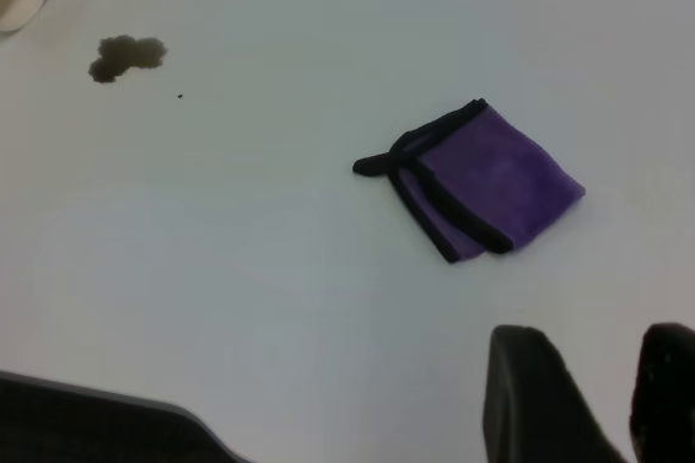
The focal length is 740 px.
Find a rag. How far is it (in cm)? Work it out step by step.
Location: (486, 176)
Edge pixels: (416, 129), (531, 240)
Size in the image = √((531 − 416)² + (240 − 129)²) = 160 px
True size ≈ 11.8 cm
Distance = focal length × true size ÷ size in the image = 740 × 11.8 ÷ 160 = 54.6 cm
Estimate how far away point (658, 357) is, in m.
0.120
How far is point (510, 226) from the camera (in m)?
0.527
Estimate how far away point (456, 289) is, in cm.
51.1
